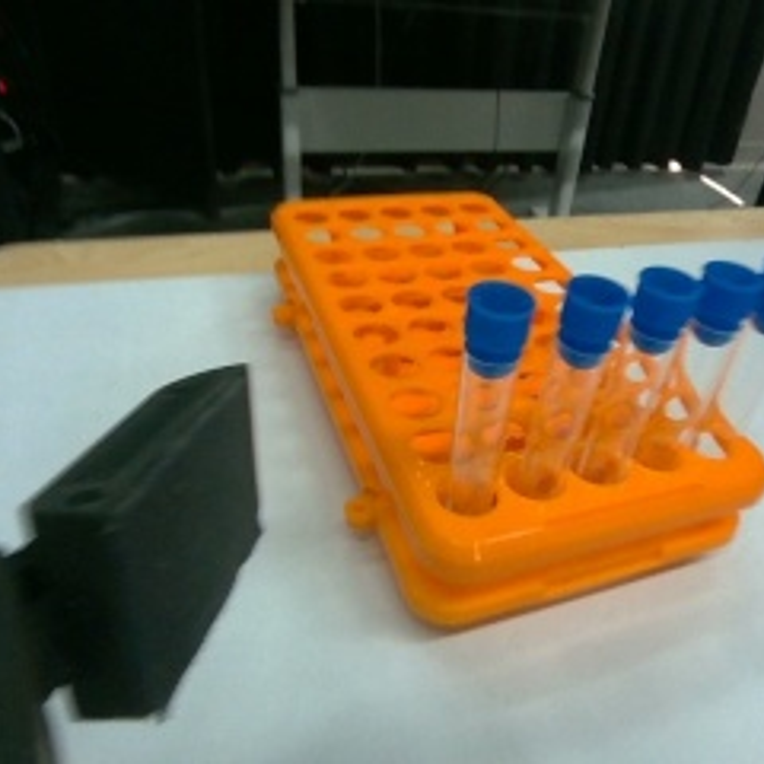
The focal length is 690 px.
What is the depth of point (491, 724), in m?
0.198
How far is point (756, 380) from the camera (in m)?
0.216
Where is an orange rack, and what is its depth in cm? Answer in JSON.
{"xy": [386, 256], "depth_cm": 32.7}
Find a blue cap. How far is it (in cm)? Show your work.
Position in the image: (498, 319)
Edges: (490, 377), (503, 286)
Size in the image = √((503 - 490)² + (377 - 286)²) = 92 px
True size ≈ 2.3 cm
Depth = focal length · true size / size in the image = 690 · 2.3 / 92 = 17.2 cm
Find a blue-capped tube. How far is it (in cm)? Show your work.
Position in the image: (596, 297)
Edges: (545, 380), (593, 396)
Size in the image = √((593 - 545)² + (396 - 380)²) = 51 px
True size ≈ 1.3 cm
Depth = focal length · true size / size in the image = 690 · 1.3 / 51 = 17.6 cm
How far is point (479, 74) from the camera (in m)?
2.051
